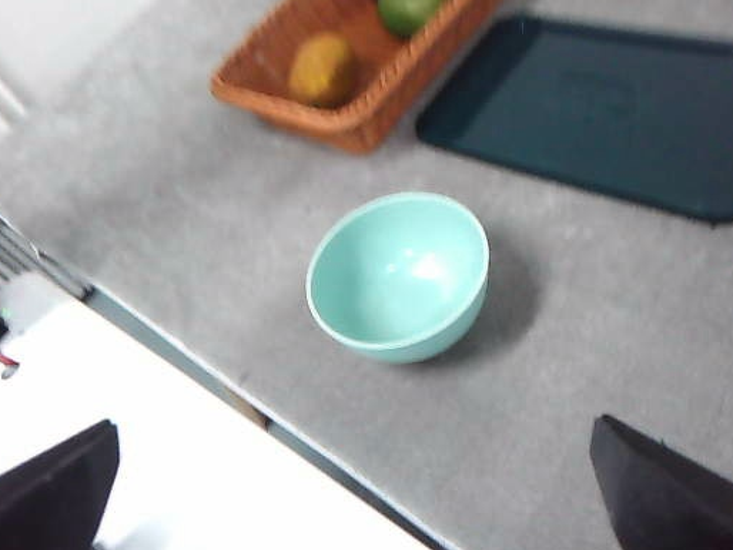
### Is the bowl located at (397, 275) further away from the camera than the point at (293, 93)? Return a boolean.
False

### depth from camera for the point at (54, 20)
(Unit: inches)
56.0 in.

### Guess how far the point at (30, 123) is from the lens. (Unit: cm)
79.5 cm.

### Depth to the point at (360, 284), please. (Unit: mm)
455 mm.

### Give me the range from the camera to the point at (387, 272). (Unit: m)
0.461 m.

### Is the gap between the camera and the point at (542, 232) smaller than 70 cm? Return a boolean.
True

